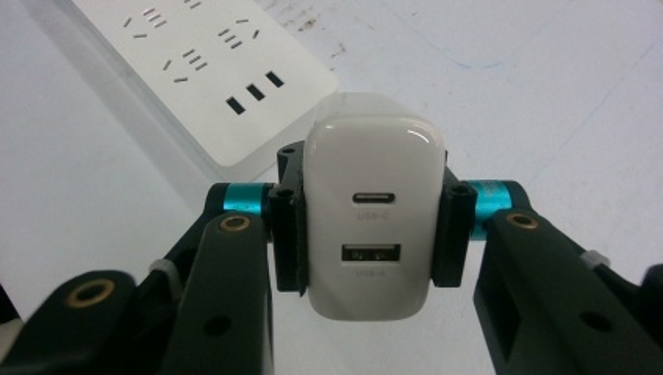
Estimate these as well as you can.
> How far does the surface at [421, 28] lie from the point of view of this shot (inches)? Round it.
Around 10 inches.
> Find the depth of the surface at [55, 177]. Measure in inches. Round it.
Depth: 8 inches.
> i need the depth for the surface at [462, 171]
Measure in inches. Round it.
Depth: 9 inches.
